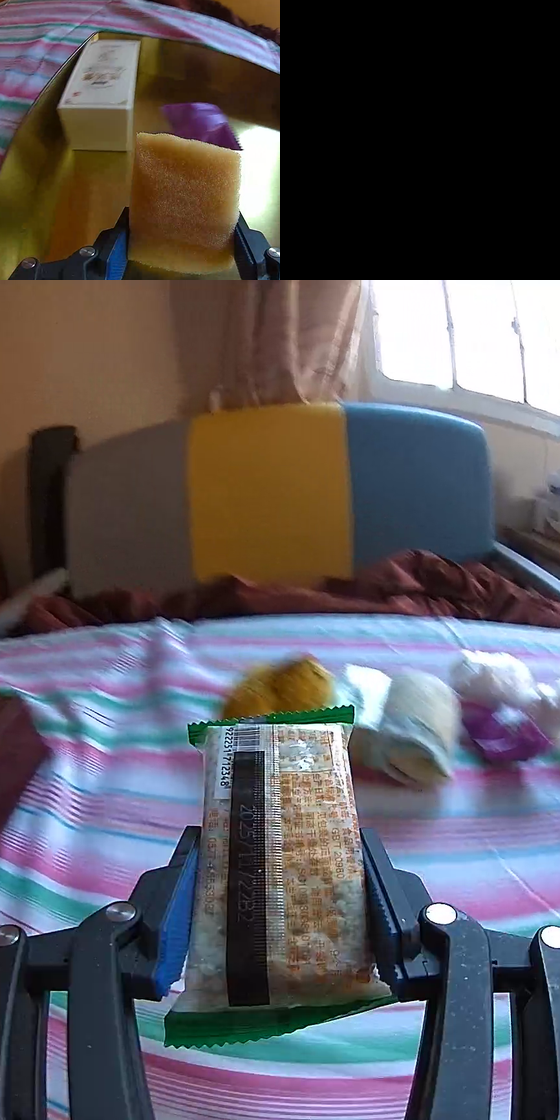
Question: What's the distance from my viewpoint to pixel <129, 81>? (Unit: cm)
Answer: 15.1

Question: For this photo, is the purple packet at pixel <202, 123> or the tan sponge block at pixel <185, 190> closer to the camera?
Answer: tan sponge block

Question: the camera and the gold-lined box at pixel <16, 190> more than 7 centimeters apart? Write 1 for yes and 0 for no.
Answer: 1

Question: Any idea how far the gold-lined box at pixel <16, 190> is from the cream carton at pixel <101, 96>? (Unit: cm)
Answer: 8.8

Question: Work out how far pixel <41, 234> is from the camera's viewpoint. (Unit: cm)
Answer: 13.4

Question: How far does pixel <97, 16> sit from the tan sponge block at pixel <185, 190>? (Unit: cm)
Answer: 34.7

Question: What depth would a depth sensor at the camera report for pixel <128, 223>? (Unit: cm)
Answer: 9.9

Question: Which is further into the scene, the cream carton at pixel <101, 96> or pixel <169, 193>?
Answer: cream carton at pixel <101, 96>

